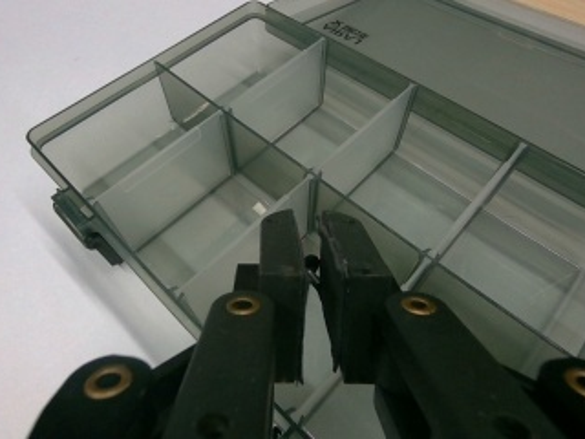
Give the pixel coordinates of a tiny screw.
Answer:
(311, 266)

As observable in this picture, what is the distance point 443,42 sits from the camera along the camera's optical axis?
0.244m

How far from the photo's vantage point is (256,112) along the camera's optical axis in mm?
176

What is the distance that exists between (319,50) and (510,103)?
0.367ft

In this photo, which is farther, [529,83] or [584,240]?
[529,83]

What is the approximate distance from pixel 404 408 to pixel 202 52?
0.180 m

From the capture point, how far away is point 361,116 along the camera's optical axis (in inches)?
8.38

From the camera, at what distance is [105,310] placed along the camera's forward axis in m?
0.157

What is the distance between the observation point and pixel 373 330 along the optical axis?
0.257ft

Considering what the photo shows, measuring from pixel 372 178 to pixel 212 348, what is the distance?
5.76 inches

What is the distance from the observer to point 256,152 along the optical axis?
163mm

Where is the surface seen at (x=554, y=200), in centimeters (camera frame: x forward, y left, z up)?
(17.9, -11.5, 0.8)

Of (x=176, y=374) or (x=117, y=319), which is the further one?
(x=117, y=319)

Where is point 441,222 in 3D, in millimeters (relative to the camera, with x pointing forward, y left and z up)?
(180, -66, -1)

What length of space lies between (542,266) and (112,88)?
197 millimetres

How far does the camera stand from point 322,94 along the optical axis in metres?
0.210

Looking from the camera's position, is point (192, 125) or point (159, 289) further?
point (192, 125)

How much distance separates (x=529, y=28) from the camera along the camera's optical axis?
9.71 inches
